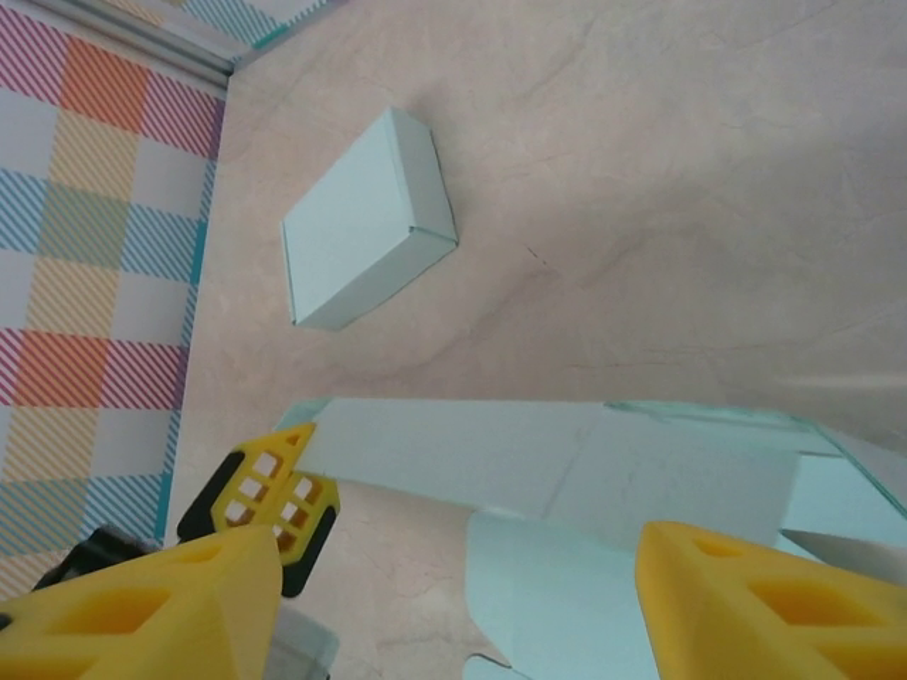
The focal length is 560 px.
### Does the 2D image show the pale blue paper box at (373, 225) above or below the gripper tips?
above

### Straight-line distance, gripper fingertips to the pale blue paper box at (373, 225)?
approximately 12.5 inches

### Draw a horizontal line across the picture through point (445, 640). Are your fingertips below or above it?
above

